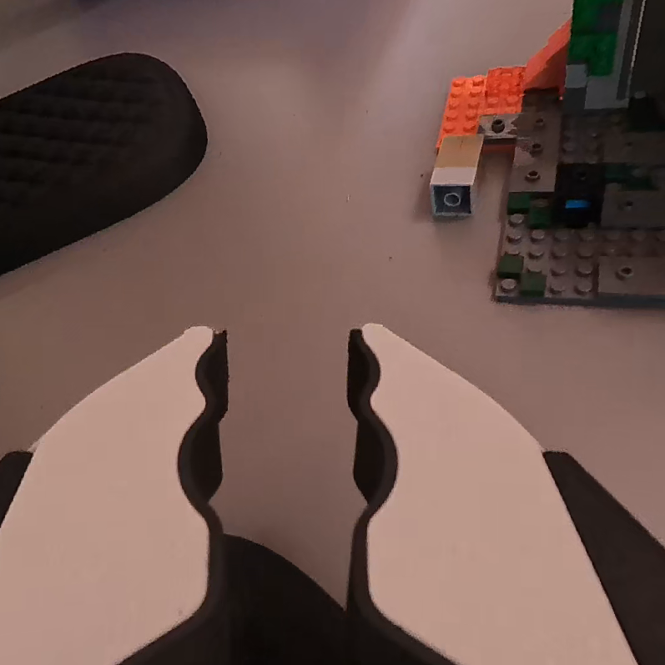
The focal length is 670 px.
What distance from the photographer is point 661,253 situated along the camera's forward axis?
234 millimetres

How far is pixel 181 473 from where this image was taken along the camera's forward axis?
8.8 centimetres

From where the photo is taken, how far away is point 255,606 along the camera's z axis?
6.66 inches

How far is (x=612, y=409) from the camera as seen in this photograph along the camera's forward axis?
206 mm

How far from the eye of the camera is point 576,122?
0.928 feet

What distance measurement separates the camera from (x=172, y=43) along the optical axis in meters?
0.410

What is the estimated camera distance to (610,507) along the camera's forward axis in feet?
0.283
